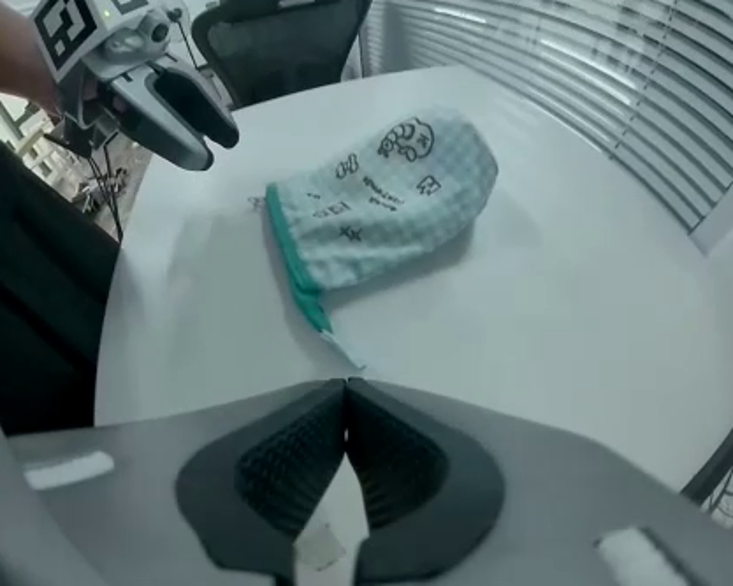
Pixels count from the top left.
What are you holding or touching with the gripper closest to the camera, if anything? The closed gripper doesn't appear to be holding or touching anything on the table.
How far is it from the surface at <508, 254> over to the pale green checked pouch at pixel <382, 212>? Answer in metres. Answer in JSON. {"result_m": 0.109}
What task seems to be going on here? Two grippers seem to be getting ready to handle the oven mitt on the table.
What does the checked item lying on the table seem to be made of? Quilted fabric
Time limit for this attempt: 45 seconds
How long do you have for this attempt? 45 seconds
